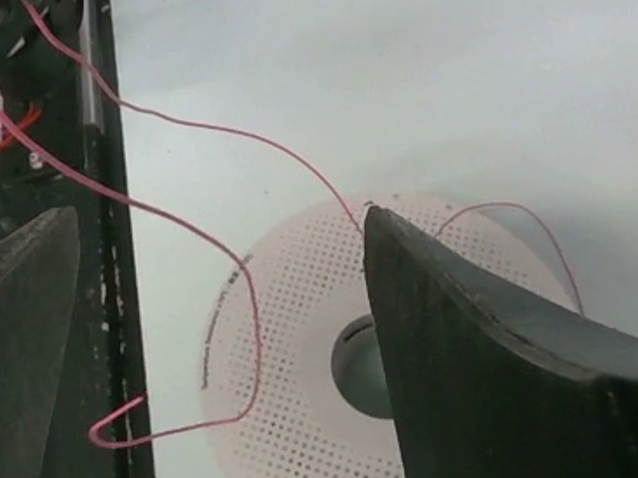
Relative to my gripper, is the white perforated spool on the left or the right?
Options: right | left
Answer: right
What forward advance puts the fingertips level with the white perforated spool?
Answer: 0.008 m.
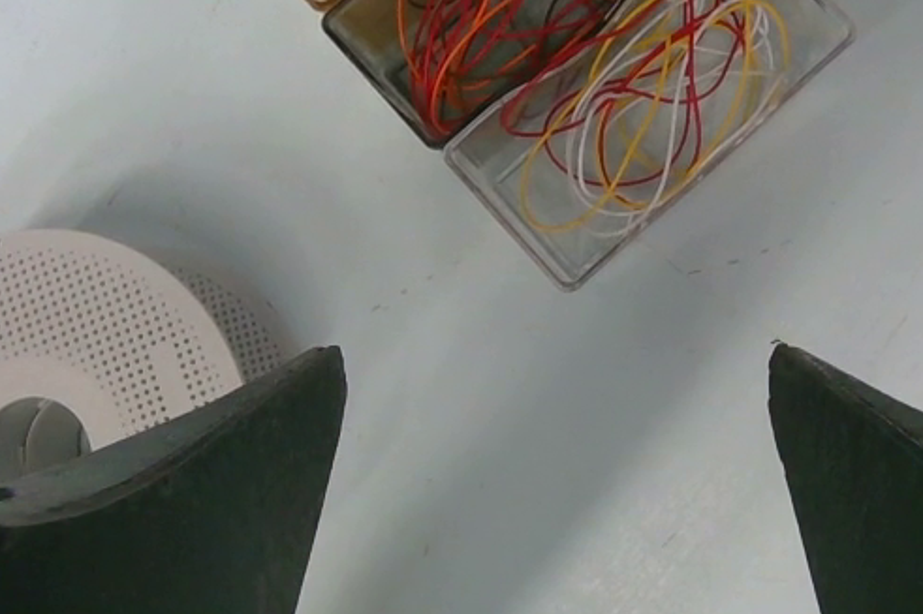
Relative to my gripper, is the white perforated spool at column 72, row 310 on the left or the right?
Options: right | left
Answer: left
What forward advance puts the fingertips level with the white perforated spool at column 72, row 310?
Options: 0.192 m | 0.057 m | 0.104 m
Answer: 0.104 m
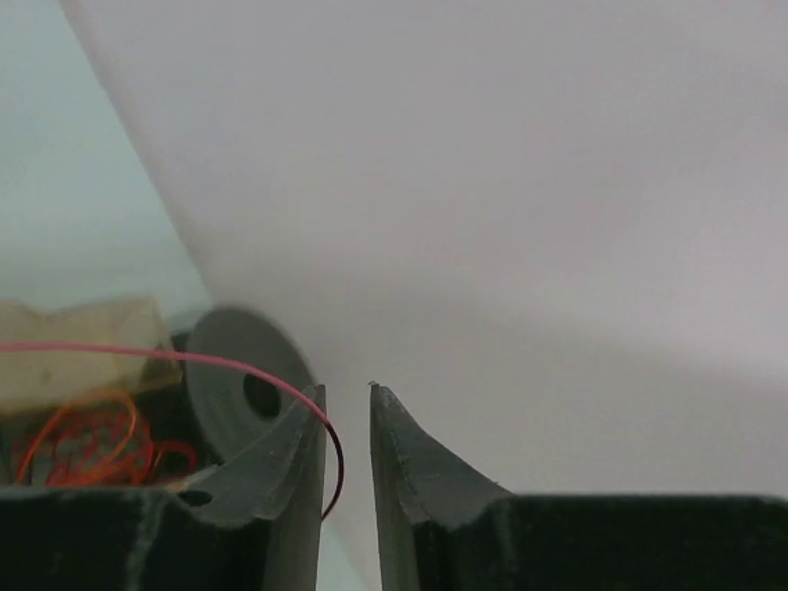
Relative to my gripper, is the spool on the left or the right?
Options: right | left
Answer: left
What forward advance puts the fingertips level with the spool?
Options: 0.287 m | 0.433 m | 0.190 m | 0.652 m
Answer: 0.190 m
